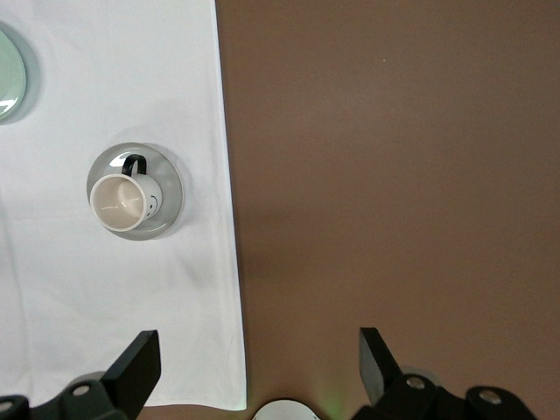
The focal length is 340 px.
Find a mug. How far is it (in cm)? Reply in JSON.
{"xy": [125, 199], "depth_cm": 59.2}
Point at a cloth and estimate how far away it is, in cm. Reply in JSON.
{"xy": [121, 72], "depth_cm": 60.7}
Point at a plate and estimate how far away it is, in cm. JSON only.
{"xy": [109, 162], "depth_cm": 62.7}
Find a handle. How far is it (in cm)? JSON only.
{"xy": [133, 157], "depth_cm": 58.3}
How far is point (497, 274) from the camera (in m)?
0.624
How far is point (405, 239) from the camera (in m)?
0.625
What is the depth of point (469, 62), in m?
0.567
